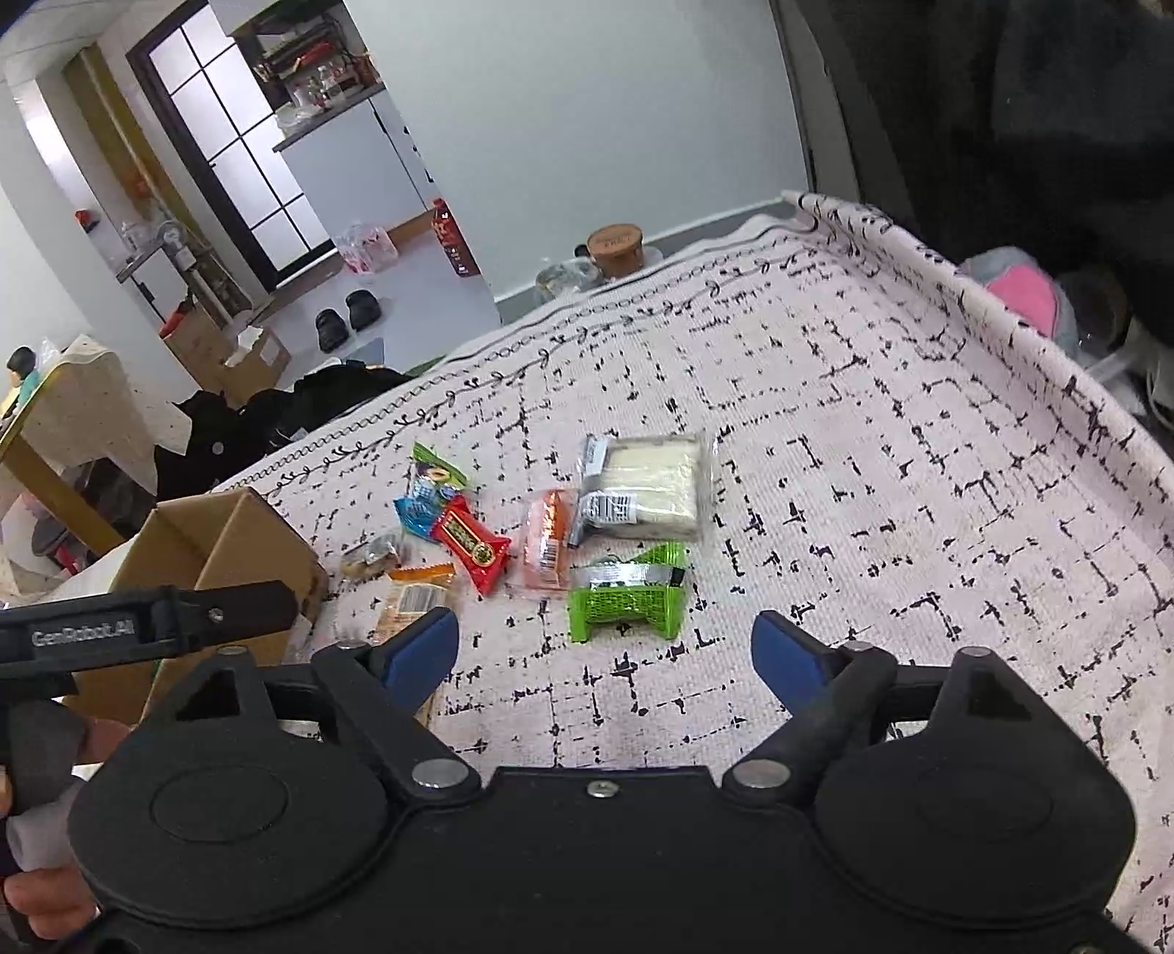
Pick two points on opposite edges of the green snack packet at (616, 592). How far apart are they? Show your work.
Physical size ≈ 5.5 cm
Endpoints: (569, 594), (682, 590)
Size in pixels = √((682 - 569)² + (594 - 590)²) = 113 px
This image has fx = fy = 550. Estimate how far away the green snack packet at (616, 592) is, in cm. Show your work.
Distance = focal length · physical size / size in pixels = 550 · 5.5 / 113 = 26.8 cm
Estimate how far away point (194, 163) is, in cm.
203.2
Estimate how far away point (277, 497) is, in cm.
45.8
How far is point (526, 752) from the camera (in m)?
0.231
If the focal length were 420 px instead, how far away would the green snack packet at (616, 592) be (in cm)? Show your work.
Distance = focal length · physical size / size in pixels = 420 · 5.5 / 113 = 20.4 cm
